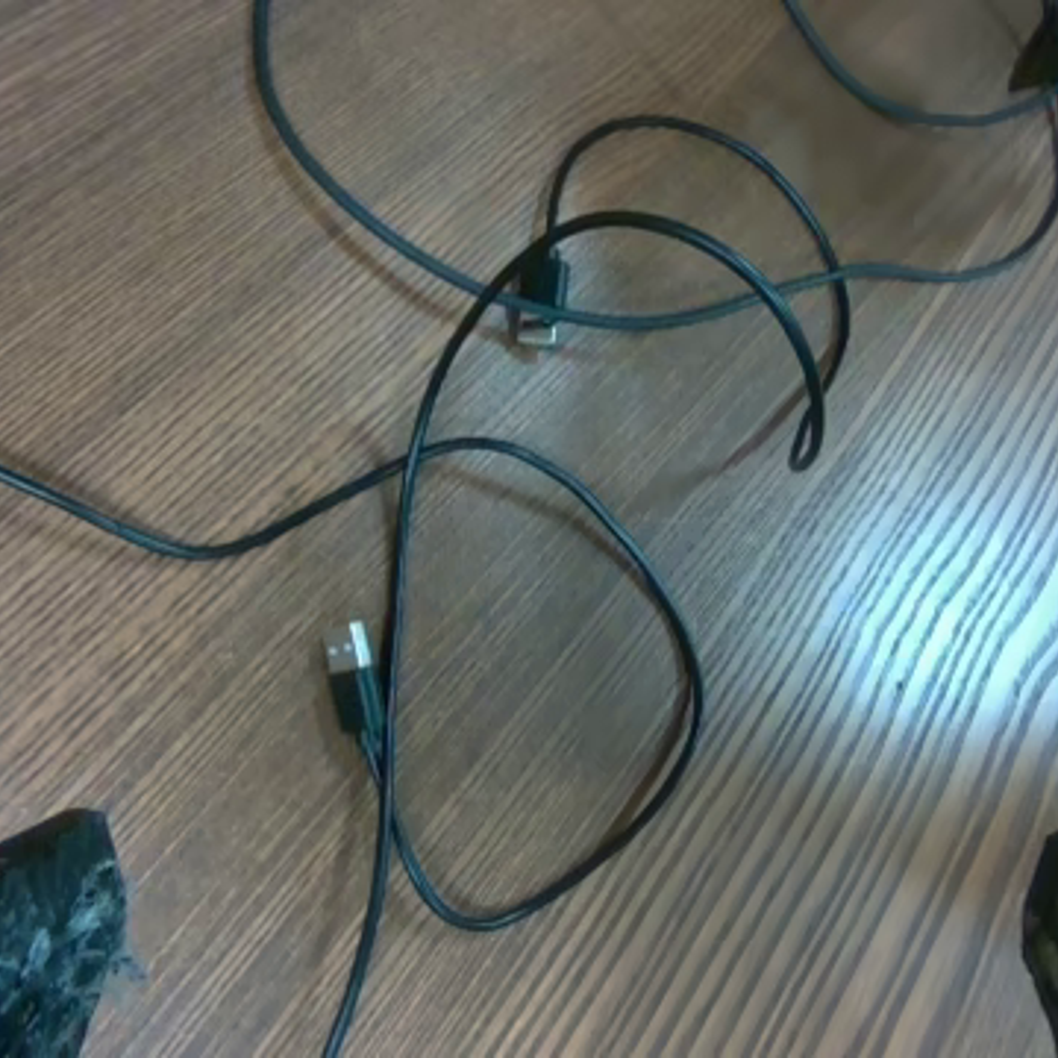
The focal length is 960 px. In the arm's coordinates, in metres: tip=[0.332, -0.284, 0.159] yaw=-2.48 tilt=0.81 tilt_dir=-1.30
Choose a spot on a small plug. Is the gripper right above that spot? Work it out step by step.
Small plug: at (548, 274)
Where the gripper would land: (333, 826)
Error right in the image ≈ 0.053 m
Error up in the image ≈ 0.172 m
Image right, in the arm's axes = (cos(yaw), sin(yaw)) = (cos(-2.48), sin(-2.48)) = (-0.789, -0.614)
Image up, in the arm's axes = (-sin(yaw), cos(yaw)) = (0.614, -0.789)
Move = error right * image right + error up * image up = 0.053 * (-0.789, -0.614) + 0.172 * (0.614, -0.789) = (0.064, -0.168) m
Goal = tip + move = (0.332, -0.284) + (0.064, -0.168) = (0.396, -0.452) m
Distance to move = sqrt(0.064^2 + (-0.168)^2) = 0.180 m
Lined up (within 0.02 m)? 0.180 >= 0.02, so no
